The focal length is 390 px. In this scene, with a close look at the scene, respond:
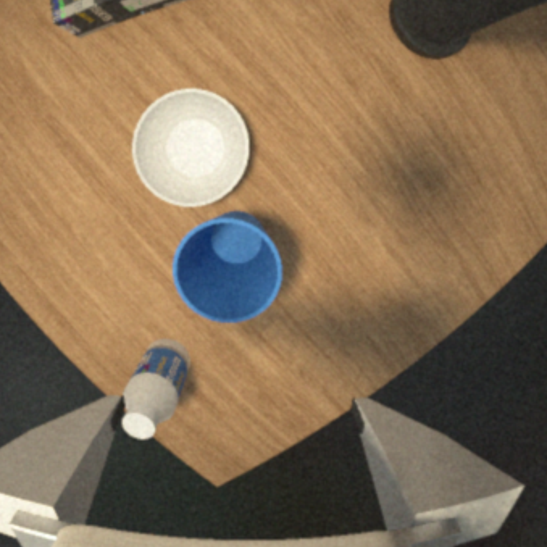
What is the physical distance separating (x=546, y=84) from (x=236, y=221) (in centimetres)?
39.8

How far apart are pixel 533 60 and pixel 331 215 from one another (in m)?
0.309

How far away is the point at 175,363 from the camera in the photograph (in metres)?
0.390

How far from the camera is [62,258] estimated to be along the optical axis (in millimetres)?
395

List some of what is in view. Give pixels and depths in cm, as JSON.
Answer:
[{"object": "cup", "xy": [228, 268], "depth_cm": 38.2}, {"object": "bottle", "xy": [155, 388], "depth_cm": 34.2}, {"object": "bowl", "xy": [191, 147], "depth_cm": 36.0}]

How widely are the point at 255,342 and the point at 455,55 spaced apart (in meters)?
0.380

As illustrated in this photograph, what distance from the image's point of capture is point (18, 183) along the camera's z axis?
1.203ft

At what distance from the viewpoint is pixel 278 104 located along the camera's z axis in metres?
0.353

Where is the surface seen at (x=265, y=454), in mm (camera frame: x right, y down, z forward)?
(-8, 239, 483)

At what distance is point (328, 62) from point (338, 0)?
68mm

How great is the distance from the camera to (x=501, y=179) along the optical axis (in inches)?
14.96

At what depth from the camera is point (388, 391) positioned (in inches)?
59.76

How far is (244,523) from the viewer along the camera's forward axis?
177.2 cm

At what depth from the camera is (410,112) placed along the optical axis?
1.172 ft

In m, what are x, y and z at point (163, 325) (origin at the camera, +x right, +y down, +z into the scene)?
(-0.121, 0.058, 0.421)
